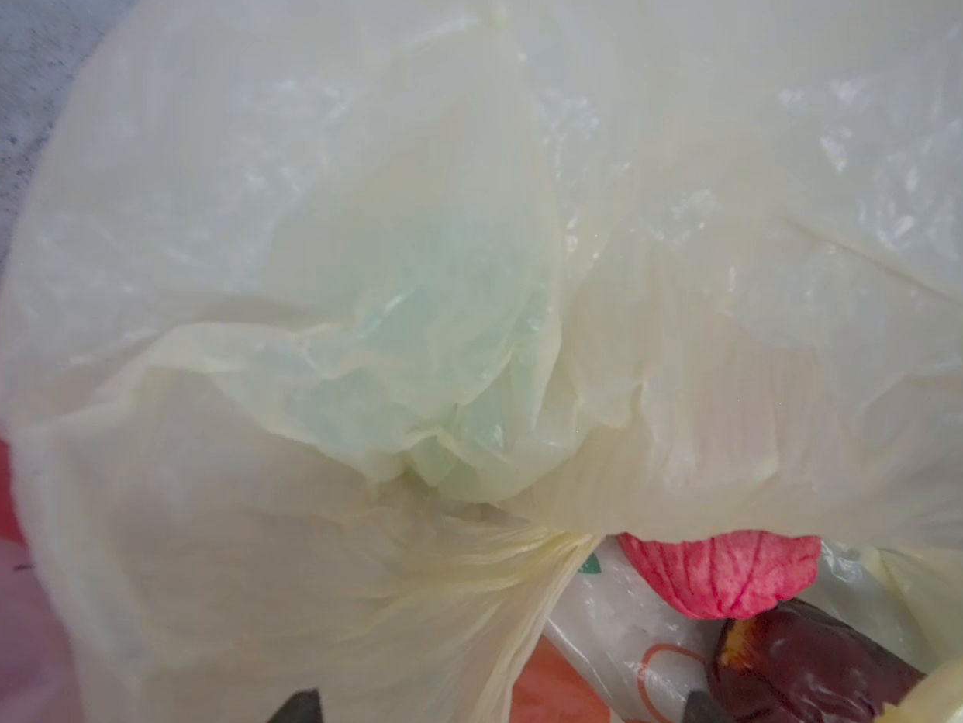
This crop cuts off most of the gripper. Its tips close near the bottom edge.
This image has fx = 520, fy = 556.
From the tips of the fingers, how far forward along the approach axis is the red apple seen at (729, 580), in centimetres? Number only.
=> 5.4
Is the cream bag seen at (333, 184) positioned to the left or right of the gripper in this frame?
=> left
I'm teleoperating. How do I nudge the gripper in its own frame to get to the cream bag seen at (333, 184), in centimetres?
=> left 2.6, up 8.2, forward 2.4
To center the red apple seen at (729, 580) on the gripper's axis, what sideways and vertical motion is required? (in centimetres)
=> right 6.7, down 2.2
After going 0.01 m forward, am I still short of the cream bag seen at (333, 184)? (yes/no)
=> Yes.
